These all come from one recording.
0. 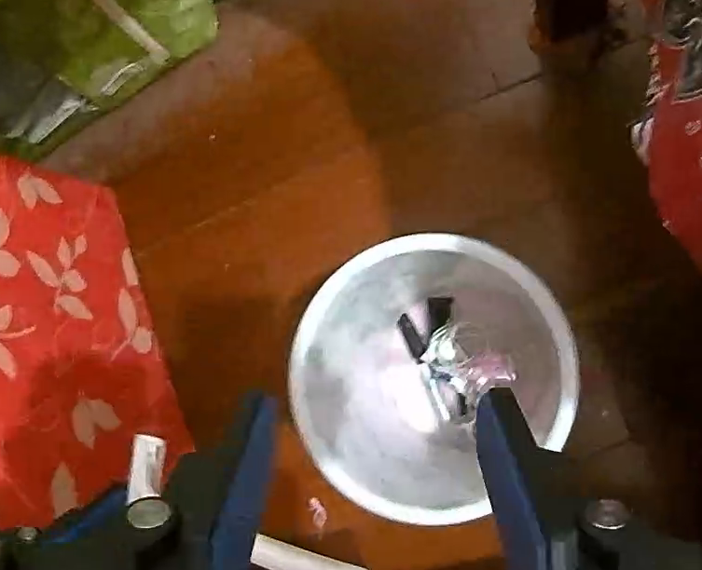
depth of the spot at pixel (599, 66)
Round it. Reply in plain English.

Roughly 0.52 m from the viewpoint.

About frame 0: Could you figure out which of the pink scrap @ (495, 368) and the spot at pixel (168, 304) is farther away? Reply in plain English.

The spot at pixel (168, 304), I'd say.

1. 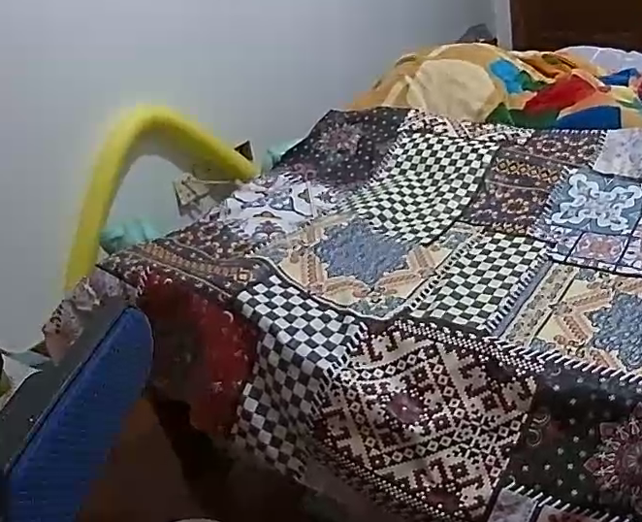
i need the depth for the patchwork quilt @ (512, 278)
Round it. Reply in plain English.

0.70 m, roughly.

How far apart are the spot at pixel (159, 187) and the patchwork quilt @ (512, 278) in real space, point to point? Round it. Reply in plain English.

It's about 1.15 m.

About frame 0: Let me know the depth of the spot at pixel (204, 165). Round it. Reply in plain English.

Maybe 0.65 m.

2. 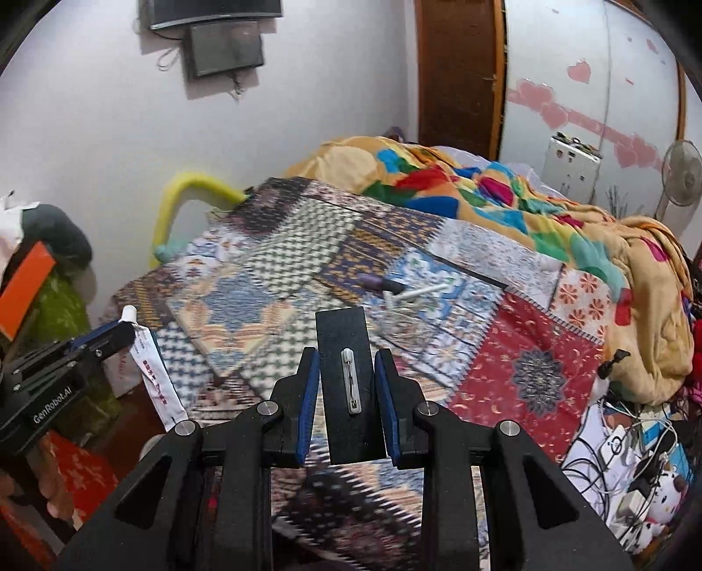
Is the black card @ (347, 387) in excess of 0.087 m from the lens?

Yes

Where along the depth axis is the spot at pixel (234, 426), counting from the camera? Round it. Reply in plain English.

Estimated at 0.07 m.

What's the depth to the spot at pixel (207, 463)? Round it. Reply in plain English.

0.06 m, roughly.

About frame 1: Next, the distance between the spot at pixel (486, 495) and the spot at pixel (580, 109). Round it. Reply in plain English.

About 0.69 m, straight-line.

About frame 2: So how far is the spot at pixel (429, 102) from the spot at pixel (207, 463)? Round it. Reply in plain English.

Roughly 2.98 m.

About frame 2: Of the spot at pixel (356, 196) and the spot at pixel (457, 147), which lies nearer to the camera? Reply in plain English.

Should be the spot at pixel (356, 196).

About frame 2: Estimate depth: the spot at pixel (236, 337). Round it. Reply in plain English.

Approximately 0.43 m.

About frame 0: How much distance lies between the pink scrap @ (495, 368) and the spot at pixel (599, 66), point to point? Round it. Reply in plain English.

It comes to 0.32 m.

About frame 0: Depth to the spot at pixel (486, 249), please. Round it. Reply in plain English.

It's roughly 0.35 m from the lens.

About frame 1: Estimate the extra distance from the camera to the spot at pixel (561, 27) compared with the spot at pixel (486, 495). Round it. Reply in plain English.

The spot at pixel (561, 27) sits 2.31 m further back.

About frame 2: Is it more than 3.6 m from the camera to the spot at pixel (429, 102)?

No

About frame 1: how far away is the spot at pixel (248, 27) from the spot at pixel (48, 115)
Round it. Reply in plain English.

Looks like 0.72 m.

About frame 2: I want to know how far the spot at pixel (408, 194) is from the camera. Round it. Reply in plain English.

The camera is 0.65 m from the spot at pixel (408, 194).

